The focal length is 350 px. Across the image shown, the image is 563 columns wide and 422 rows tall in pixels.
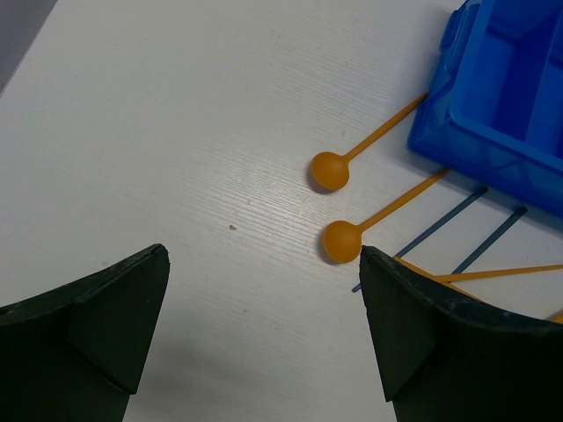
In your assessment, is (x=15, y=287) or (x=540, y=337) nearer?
(x=540, y=337)

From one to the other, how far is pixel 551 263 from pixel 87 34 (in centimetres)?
54.6

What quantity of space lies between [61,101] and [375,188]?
0.33m

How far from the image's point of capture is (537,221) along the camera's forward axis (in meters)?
0.38

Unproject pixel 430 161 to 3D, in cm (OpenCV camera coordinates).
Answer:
(16.8, -5.7, 37.1)

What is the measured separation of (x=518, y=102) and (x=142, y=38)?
0.40 m

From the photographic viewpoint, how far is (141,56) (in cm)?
35.0

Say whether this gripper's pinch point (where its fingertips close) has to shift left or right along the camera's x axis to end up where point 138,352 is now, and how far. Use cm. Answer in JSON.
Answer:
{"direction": "left", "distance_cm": 4.2}

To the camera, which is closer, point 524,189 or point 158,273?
point 158,273

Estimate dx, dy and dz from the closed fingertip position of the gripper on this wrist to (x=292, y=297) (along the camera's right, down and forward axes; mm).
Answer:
(22, 63, 182)

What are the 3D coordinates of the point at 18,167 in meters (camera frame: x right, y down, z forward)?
(-0.241, -0.044, 0.320)

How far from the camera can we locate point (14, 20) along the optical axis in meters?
0.34

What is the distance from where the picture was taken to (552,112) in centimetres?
39.6

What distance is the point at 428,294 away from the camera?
9.0 centimetres

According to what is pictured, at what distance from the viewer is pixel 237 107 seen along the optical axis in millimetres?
354

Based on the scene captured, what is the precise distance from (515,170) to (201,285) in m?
0.31

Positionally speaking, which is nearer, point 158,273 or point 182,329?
point 158,273

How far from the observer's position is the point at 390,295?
0.355 feet

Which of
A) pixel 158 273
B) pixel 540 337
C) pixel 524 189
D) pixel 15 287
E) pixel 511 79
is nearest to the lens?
pixel 540 337

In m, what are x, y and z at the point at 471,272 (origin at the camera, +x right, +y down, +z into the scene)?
(0.206, 0.061, 0.358)

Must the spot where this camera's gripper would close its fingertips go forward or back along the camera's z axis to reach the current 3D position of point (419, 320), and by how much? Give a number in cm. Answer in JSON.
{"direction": "back", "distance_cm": 6.3}

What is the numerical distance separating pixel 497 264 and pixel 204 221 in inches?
12.18

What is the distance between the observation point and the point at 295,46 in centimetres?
37.2

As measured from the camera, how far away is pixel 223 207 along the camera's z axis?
33.7 centimetres

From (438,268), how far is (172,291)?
26.6cm

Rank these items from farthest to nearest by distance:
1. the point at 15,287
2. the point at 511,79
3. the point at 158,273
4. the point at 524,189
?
the point at 511,79 > the point at 524,189 > the point at 15,287 > the point at 158,273

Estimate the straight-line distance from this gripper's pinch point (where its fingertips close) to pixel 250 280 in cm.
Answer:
18.6
